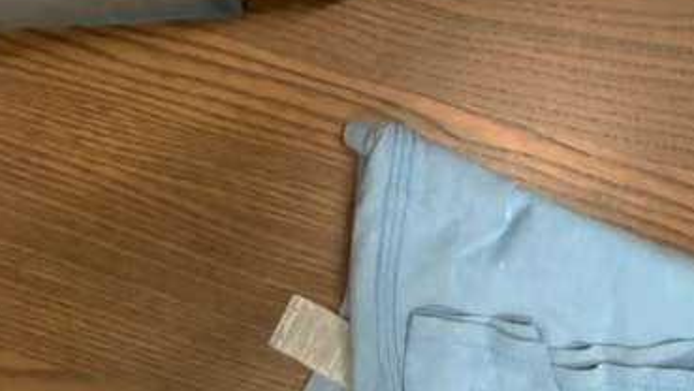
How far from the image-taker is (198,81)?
0.907 ft

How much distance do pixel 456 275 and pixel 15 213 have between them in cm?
19.7

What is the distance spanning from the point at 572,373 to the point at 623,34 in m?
0.15

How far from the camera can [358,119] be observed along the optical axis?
0.903ft

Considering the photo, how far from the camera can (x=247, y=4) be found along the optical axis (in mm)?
276

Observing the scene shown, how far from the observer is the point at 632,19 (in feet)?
0.90

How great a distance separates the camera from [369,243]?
0.839 feet

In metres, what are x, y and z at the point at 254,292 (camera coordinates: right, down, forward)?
(-0.041, 0.044, 0.276)

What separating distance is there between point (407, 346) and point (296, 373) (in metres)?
0.05

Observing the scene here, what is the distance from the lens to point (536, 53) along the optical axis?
274 mm

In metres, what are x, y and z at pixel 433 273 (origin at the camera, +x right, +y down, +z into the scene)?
(0.038, 0.034, 0.263)

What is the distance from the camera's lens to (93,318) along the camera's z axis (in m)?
0.28

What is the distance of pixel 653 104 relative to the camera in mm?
273

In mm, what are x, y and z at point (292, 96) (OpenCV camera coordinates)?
(-24, -44, 276)

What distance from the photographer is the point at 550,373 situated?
266 mm

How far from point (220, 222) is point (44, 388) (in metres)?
0.11

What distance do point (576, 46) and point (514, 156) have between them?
0.189ft

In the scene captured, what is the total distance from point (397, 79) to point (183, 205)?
11.1 centimetres
